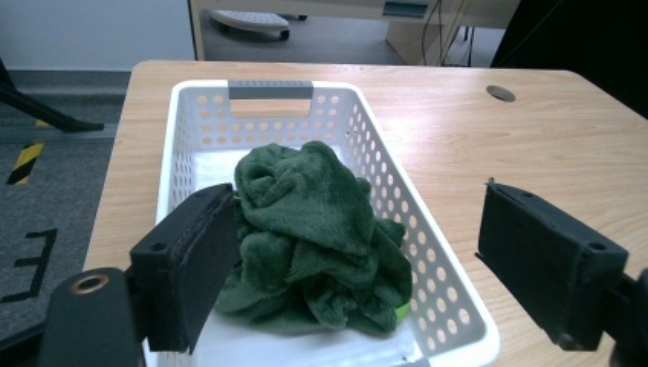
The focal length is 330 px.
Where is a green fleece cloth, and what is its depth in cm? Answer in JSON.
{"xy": [298, 210], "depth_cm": 19.9}
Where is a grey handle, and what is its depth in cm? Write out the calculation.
Location: (246, 89)
Edge pixels: (230, 90), (312, 90)
Size in pixels = 312 - 230 = 82 px
Actual size ≈ 7.7 cm
Depth = focal length * actual size / size in pixels = 330 * 7.7 / 82 = 31.0 cm
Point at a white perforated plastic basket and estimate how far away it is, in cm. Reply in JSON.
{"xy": [447, 335], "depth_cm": 20.7}
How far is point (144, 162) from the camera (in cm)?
31.8
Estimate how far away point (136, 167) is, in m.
0.31
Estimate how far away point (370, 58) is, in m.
1.90
